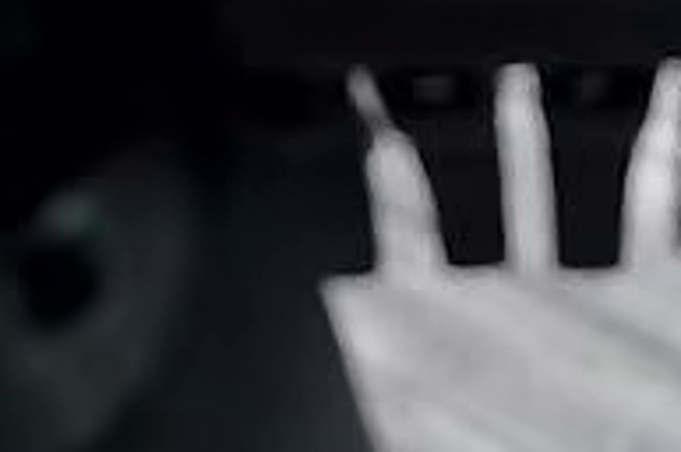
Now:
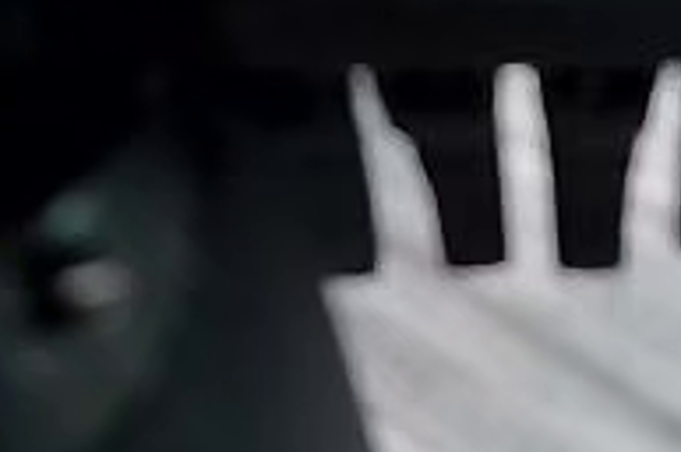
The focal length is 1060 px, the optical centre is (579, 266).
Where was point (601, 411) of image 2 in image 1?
[647, 376]
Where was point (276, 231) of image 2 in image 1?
on the gripper
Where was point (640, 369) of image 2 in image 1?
out of view
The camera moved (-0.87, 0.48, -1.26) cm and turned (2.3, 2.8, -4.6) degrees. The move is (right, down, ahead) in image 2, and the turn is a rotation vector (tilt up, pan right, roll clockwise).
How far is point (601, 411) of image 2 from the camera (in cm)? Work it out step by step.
Same point in image 1: (647, 376)
Lens distortion: small
With the camera's turn undone = (647, 376) rotated by (-2.3, -2.8, 4.6) degrees = (585, 422)
Parallax in x = 585 - 601 = -16 px
Pixels from centre = 585 - 579 = 6 px
Depth = (focal length * move right - pixels from centre * move ahead) / parallax = (1060 * (-0.87) - 6 * (-1.26)) / (-16) = (-922.2 - (-7.56)) / (-16) = -914.64 / (-16) = 57.2 cm
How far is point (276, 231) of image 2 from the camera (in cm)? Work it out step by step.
Same point in image 1: it moves with the camera, so can't triangulate
Depth ≈ 7.4 cm
